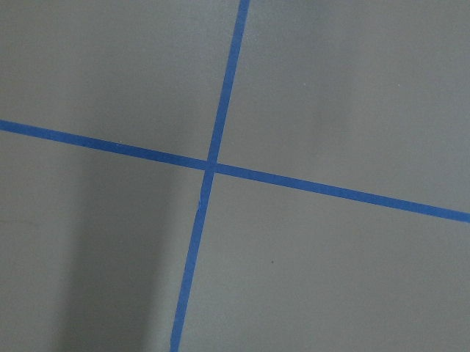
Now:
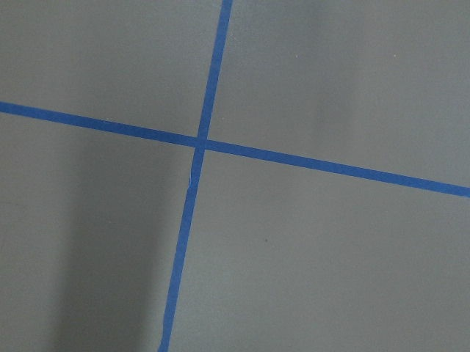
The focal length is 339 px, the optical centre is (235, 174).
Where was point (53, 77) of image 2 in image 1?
[68, 100]
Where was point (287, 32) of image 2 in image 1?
[295, 61]
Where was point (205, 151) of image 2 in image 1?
[215, 174]
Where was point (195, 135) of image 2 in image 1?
[206, 158]
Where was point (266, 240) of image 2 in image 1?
[272, 262]
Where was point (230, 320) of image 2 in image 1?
[235, 339]
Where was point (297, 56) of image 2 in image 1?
[304, 84]
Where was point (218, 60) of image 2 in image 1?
[229, 87]
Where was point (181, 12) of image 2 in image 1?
[194, 40]
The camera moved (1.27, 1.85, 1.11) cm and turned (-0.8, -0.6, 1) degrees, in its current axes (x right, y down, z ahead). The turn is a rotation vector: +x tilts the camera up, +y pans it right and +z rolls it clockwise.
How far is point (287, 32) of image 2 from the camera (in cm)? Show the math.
In image 1: (295, 61)
Lens distortion: small
Corrected for the turn = (295, 61) rotated by (0.8, 0.6, -1) degrees = (297, 54)
Disparity in y = 54 - 32 = 22 px
Pixels from centre = 54 - 174 = -120 px
Depth = (focal length × move down - pixels from centre × move ahead) / disparity = (339 × 1.85 - (-120) × 1.11) / 22 = (627.15 - (-133.2)) / 22 = 760.35 / 22 = 34.6 cm
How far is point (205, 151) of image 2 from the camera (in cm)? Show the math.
In image 1: (215, 174)
Lens distortion: small
Corrected for the turn = (215, 174) rotated by (0.8, 0.6, -1) degrees = (219, 170)
Disparity in y = 170 - 151 = 19 px
Pixels from centre = 170 - 174 = -4 px
Depth = (focal length × move down - pixels from centre × move ahead) / disparity = (339 × 1.85 - (-4) × 1.11) / 19 = (627.15 - (-4.44)) / 19 = 631.59 / 19 = 33.2 cm
